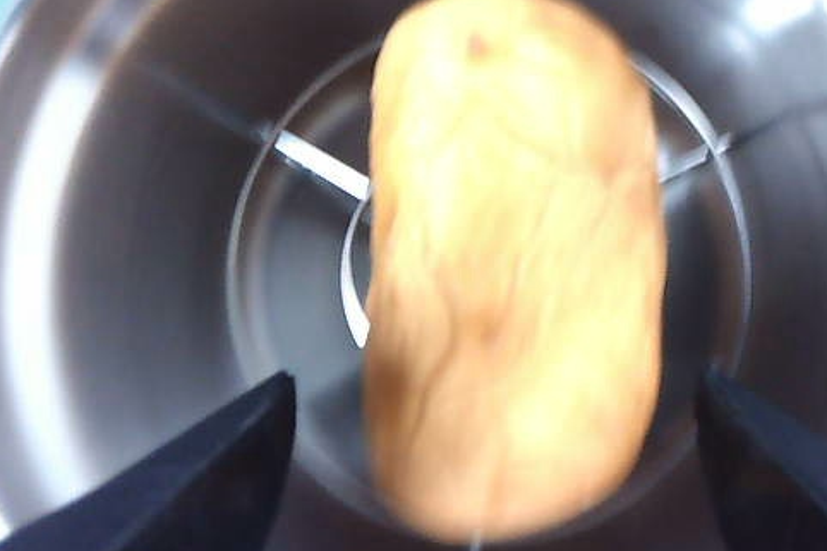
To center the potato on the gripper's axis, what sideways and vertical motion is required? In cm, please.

0.2 centimeters to the right, 1.8 centimeters up

